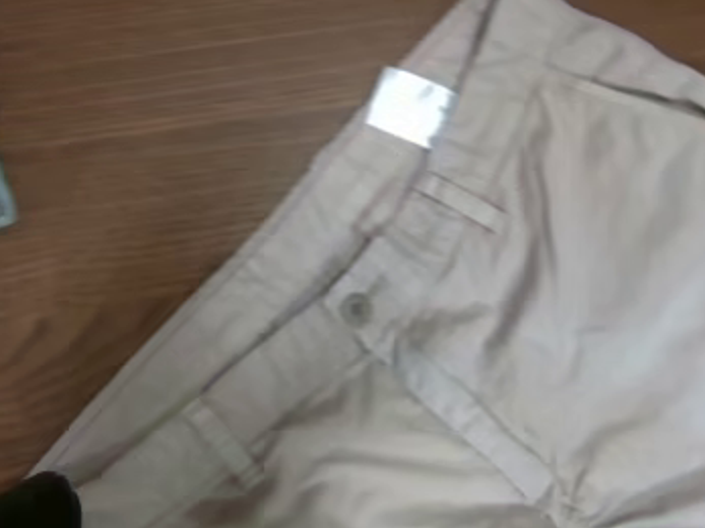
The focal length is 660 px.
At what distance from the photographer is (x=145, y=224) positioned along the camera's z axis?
372 mm

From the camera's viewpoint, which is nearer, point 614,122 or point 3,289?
point 3,289

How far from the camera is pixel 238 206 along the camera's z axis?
377 mm

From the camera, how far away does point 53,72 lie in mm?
371

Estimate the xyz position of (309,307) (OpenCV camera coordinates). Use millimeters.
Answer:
(-23, 25, 378)

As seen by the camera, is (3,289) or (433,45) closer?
(3,289)

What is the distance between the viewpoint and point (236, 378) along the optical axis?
372 millimetres

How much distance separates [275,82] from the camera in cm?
38.2

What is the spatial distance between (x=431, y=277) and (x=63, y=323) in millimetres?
204

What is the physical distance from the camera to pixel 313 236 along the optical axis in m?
0.380

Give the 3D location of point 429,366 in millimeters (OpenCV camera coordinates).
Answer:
(46, 60, 383)

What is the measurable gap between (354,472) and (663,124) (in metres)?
0.285

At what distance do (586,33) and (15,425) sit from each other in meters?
0.399

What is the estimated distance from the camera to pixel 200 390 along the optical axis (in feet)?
1.215

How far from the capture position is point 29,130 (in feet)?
1.210

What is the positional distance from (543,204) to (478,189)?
1.63 inches

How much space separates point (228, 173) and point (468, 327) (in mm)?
164

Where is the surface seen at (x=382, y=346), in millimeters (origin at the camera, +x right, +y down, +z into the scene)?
(18, 48, 381)

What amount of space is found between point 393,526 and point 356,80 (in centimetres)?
26.0

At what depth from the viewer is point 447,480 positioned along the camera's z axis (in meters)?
0.381
